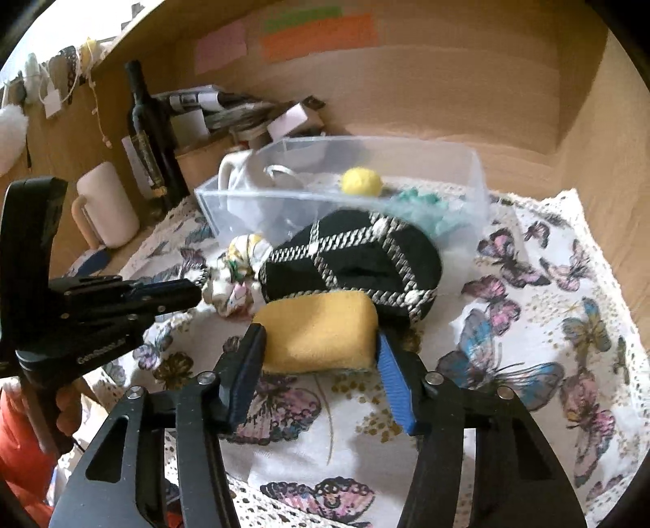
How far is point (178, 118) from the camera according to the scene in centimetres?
33.2

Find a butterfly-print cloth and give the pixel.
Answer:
(548,325)

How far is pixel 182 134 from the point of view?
0.349 meters

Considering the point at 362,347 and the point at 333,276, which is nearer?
the point at 362,347

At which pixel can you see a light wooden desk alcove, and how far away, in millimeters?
(447, 81), 268 millimeters

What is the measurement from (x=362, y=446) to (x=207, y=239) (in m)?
0.278

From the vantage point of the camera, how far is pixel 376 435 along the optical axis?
11.2cm

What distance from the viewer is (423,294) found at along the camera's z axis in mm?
138

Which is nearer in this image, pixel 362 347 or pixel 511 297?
pixel 362 347

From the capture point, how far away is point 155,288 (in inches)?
5.91

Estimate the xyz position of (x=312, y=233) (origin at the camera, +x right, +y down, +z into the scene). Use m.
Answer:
(-0.004, -0.024, 0.169)

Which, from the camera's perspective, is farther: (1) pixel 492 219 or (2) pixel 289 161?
(2) pixel 289 161

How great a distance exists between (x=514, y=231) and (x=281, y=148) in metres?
0.308

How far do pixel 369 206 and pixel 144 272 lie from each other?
0.273 metres

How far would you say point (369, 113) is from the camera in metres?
0.356

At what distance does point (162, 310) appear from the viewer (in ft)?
0.478

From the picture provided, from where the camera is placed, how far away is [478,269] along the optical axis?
0.586 ft

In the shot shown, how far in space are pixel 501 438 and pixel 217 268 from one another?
229mm

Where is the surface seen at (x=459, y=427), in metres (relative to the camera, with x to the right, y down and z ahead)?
(0.036, 0.040, 0.047)
